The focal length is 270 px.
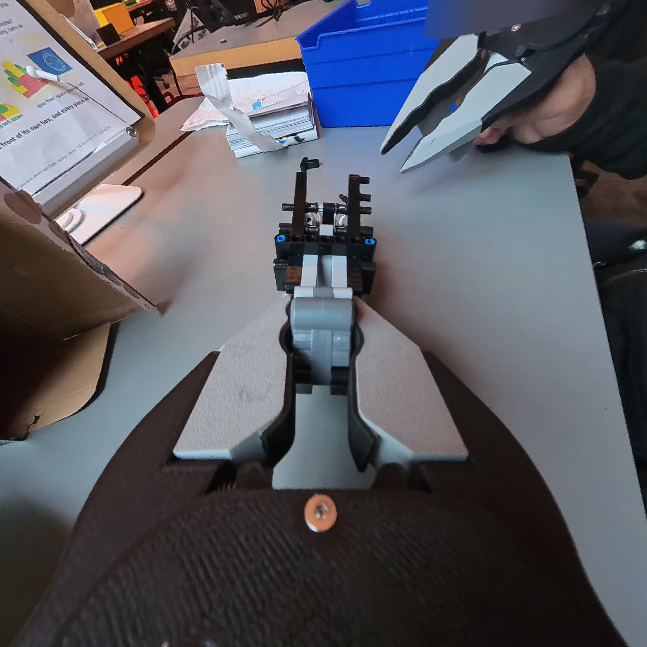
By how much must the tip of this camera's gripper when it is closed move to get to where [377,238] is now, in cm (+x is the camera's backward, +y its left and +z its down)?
(-10.5, -5.2, -6.6)

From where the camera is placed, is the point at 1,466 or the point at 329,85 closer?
the point at 1,466

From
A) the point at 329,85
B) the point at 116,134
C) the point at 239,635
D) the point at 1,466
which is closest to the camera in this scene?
the point at 239,635

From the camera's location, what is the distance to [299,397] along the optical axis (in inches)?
7.19

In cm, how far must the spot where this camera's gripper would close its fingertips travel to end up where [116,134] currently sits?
36.4

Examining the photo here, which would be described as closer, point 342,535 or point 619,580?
point 342,535

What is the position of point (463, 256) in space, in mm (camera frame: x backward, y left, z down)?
(-225, -116, -55)

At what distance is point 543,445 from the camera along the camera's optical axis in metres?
0.143

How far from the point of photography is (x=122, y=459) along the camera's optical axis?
0.062 metres

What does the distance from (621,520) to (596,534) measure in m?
0.014

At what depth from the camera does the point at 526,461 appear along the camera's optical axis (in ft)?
0.203

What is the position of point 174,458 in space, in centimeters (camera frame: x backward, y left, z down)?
(-6.3, 3.4, 3.1)

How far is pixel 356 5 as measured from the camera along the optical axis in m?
0.437

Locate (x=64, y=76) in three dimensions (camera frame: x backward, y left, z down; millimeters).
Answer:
(-308, 294, -280)

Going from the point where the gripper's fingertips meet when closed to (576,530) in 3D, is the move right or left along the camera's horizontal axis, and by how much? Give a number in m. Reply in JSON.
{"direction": "right", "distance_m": 0.115}

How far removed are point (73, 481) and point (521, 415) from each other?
11.08 inches

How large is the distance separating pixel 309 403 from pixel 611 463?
0.519 feet

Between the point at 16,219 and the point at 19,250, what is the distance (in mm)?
27

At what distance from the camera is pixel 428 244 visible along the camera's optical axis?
0.789ft

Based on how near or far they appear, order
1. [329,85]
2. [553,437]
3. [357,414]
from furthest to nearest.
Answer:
[329,85] → [553,437] → [357,414]

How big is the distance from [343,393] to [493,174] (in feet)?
0.968

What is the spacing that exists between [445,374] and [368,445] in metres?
0.034

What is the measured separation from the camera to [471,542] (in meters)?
0.046

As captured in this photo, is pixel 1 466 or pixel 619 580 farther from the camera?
pixel 1 466

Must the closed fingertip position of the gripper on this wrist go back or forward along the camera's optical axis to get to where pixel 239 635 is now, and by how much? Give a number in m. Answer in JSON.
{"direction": "back", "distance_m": 0.115}

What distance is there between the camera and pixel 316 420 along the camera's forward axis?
17.2 centimetres

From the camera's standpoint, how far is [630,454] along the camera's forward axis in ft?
0.441
